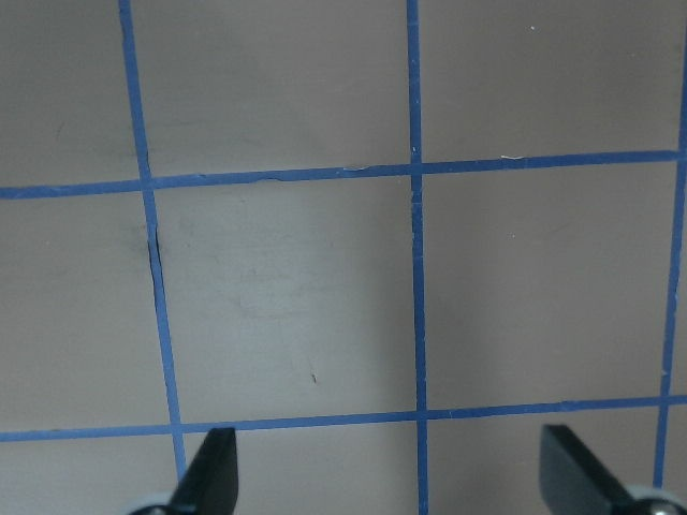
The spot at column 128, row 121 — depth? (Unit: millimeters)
432 millimeters

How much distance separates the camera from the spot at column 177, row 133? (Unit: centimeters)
43.4 centimeters

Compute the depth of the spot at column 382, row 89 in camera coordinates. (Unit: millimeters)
430 millimeters

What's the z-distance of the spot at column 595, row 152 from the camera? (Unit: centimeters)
44.3 centimeters

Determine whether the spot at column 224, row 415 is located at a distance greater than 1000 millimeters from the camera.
no

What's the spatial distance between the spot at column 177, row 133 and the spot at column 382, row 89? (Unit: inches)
7.2 inches

